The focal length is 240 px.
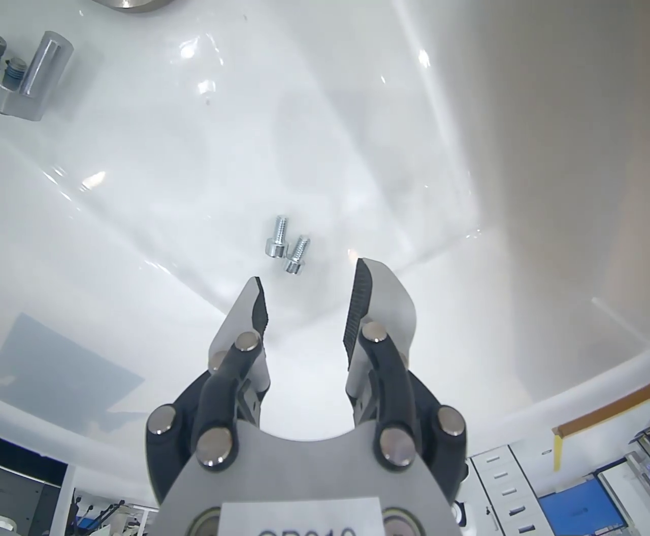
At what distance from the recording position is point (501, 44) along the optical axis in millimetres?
100

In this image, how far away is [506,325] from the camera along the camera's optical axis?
217mm

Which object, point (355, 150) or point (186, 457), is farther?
point (355, 150)

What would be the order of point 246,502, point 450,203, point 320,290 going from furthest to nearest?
point 320,290
point 450,203
point 246,502

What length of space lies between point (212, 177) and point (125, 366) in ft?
0.643

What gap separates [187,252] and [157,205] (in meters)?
0.032

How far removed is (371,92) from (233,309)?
117 millimetres

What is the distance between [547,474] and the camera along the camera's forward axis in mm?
2108

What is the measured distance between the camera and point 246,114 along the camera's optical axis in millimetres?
112

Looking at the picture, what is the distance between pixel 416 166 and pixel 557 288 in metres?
0.178

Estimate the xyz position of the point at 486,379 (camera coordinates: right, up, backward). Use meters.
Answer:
(0.196, -0.131, -0.273)

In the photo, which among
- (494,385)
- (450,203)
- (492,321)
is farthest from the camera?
(494,385)

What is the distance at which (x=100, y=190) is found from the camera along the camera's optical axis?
4.97 inches

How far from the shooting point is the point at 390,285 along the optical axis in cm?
10.1

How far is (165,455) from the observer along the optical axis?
6.2 centimetres

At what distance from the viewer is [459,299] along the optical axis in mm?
194

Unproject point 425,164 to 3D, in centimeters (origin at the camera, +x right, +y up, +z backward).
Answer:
(5.9, 5.5, -13.0)

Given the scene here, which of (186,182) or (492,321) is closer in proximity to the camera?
(186,182)

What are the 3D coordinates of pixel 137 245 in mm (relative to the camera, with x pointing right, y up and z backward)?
(-111, 12, -147)

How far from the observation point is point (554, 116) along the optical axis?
0.387ft

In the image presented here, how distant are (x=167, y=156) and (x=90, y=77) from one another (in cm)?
4.5

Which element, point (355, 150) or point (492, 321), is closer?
point (355, 150)

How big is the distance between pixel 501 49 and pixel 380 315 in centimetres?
13.6
